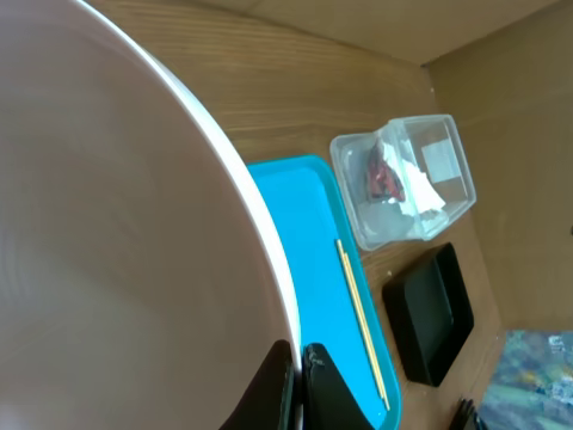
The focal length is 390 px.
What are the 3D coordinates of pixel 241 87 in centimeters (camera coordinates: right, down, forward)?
(-5.6, -15.9, 48.7)

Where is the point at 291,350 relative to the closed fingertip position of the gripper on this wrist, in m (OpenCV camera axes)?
(0.000, -0.005, -0.013)

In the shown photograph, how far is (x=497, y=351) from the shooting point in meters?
0.99

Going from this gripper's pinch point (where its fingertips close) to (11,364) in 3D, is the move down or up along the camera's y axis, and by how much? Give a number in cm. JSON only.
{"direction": "down", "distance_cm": 2.5}

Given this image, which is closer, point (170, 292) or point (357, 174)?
point (170, 292)

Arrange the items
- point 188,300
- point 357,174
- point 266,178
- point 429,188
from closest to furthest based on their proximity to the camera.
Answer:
point 188,300
point 266,178
point 357,174
point 429,188

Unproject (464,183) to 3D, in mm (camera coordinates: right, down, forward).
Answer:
(366, -65, 784)

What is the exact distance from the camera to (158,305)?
5.41 inches

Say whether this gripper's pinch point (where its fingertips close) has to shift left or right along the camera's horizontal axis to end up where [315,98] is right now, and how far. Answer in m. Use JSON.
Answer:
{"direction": "right", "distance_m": 0.044}

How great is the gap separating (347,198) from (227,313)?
0.49m

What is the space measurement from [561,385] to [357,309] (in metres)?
0.87

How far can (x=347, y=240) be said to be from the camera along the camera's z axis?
1.858 ft

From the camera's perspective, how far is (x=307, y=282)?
19.52 inches

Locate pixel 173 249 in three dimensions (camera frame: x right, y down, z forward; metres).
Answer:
(-0.037, 0.011, 0.129)

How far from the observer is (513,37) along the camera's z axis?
0.93 m

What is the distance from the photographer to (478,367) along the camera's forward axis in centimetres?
86.9

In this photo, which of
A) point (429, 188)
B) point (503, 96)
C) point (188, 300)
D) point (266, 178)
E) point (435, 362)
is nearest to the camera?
point (188, 300)

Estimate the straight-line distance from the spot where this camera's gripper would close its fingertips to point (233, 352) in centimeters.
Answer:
3.6

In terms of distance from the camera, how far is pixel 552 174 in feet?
3.11

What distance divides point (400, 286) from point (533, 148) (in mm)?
628

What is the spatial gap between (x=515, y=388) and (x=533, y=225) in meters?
0.50

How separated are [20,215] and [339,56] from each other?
0.65 m

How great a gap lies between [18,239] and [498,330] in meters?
1.16

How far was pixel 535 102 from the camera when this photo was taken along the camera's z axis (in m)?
0.94

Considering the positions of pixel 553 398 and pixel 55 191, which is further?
pixel 553 398

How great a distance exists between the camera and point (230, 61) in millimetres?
483

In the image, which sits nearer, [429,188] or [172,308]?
[172,308]
